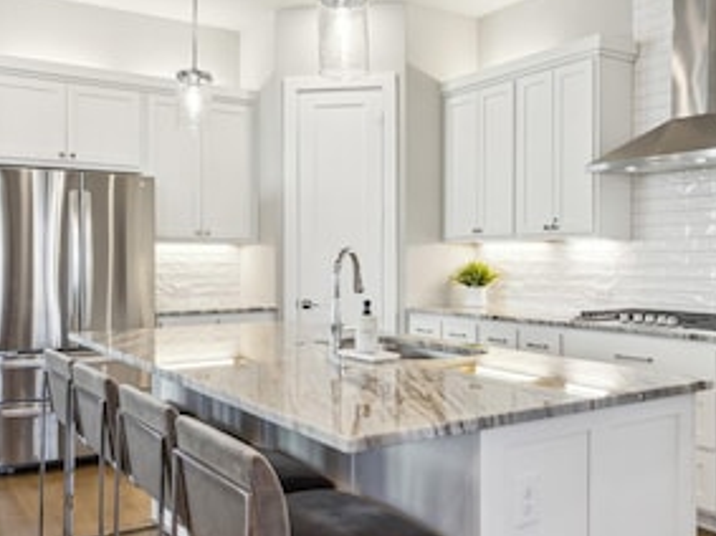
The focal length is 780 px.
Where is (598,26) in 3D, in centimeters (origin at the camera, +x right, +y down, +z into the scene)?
(153, -154, 488)

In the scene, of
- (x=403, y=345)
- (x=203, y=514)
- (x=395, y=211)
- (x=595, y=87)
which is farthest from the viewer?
(x=395, y=211)

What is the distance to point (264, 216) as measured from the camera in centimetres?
599

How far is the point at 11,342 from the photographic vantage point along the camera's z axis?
489cm

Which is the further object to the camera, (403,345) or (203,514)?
(403,345)

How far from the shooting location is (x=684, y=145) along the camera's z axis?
12.4 ft

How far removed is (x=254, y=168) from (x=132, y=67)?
1.14m

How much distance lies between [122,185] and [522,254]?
8.98ft

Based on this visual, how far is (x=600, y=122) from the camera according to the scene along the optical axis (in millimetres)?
4462

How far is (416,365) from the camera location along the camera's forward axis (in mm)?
2521

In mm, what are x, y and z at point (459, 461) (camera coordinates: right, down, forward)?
(246, 465, 1864)

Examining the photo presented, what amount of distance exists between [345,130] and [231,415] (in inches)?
110

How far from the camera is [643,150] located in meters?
4.00

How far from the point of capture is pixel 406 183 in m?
5.35

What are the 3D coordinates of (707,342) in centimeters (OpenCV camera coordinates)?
(156, 33, 340)

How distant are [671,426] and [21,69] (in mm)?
4525

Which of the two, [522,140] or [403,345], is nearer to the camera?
[403,345]

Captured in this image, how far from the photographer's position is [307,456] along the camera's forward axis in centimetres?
272

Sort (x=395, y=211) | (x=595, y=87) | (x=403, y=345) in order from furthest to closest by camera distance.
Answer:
1. (x=395, y=211)
2. (x=595, y=87)
3. (x=403, y=345)

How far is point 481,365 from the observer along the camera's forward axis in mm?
2506

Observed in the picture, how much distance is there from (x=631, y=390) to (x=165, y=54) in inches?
195

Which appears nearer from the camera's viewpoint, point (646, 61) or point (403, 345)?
point (403, 345)

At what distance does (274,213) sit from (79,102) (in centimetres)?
151
